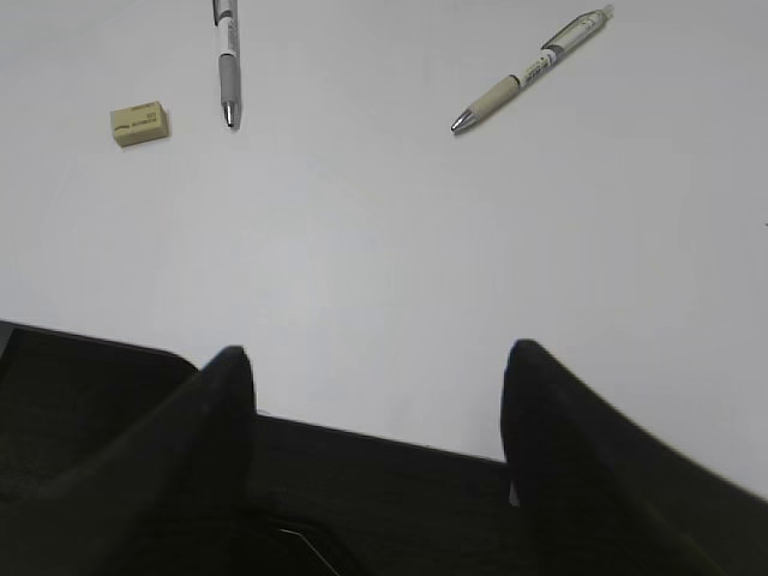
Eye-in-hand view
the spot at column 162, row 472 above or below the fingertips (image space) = below
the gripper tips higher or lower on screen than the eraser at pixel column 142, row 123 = lower
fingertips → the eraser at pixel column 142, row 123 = 0.32 m
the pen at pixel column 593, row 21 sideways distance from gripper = 0.15 m to the right
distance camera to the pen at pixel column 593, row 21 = 0.40 m
